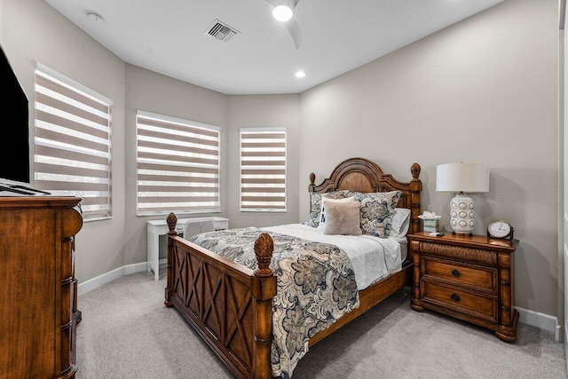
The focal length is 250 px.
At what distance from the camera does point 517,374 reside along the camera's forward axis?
1709mm

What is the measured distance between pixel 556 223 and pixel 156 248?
4345mm

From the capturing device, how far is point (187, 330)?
7.41 ft

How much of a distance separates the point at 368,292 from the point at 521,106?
87.9 inches

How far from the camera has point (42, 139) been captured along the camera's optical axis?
2.56 m

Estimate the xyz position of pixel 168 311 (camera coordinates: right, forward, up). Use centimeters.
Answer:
(-120, 262, -126)

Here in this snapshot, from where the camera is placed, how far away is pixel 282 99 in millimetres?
4738

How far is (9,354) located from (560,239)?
138 inches

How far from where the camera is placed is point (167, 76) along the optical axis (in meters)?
4.07

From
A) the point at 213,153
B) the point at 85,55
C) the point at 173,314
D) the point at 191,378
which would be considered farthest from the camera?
the point at 213,153

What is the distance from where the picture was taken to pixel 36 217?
0.94 metres

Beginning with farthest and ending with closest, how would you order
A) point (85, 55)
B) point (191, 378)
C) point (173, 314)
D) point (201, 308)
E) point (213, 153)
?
point (213, 153), point (85, 55), point (173, 314), point (201, 308), point (191, 378)

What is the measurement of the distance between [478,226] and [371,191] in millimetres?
1233

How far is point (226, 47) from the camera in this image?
127 inches

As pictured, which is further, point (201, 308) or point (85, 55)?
point (85, 55)

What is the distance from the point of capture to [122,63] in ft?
11.9

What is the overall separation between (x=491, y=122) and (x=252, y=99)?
143 inches

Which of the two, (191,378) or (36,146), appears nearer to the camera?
(191,378)

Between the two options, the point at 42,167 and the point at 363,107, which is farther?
the point at 363,107

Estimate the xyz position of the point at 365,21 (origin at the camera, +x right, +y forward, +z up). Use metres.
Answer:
(0.87, 2.74, 1.81)

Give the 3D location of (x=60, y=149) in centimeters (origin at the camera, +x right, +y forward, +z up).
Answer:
(-243, 277, 44)

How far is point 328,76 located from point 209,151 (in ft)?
7.91

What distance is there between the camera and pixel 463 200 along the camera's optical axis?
97.0 inches
